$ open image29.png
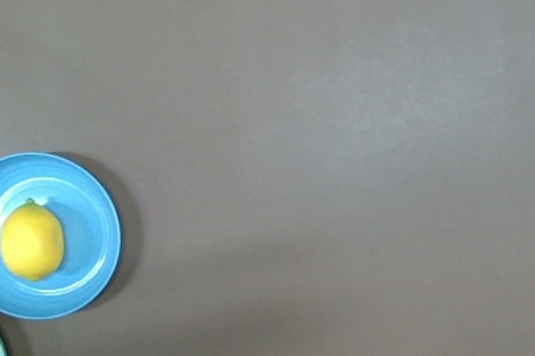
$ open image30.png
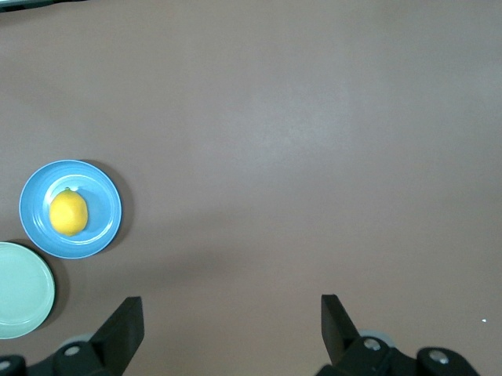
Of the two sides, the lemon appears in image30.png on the left.
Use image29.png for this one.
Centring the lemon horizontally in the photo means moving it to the right.
